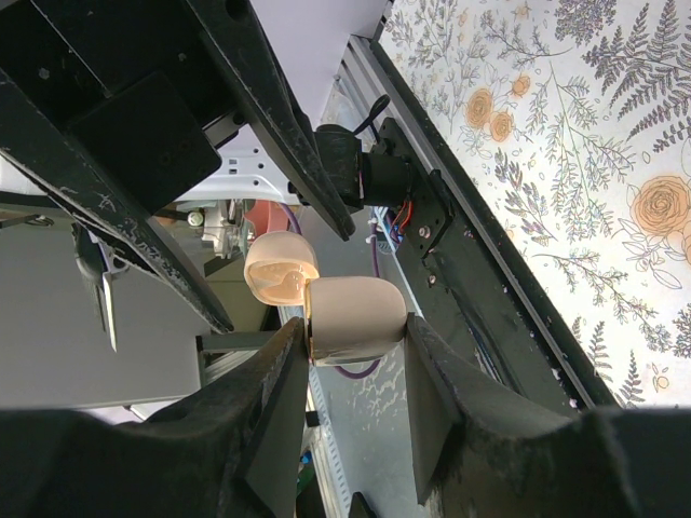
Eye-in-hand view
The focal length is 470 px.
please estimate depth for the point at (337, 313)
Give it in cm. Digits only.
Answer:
13
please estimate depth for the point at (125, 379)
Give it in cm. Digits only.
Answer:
212
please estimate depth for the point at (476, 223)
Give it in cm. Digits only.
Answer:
47
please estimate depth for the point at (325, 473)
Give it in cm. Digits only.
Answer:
81
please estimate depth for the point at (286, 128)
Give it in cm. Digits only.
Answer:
16
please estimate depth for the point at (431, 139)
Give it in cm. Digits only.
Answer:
54
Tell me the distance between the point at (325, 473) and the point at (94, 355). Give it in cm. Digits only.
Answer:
171
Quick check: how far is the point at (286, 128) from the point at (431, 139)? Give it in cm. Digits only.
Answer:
41
